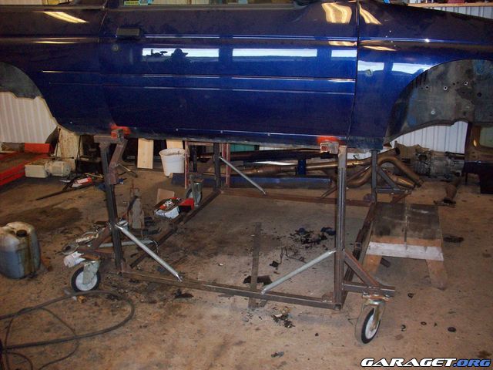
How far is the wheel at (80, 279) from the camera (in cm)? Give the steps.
Opposite edges: (70, 279), (100, 279)
Actual size ≈ 16.3 cm
Apparent size = 100 − 70 = 30 px
Focal length ≈ 530 px
Distance from the camera = focal length × actual size ÷ apparent size = 530 × 16.3 ÷ 30 = 288.0 cm
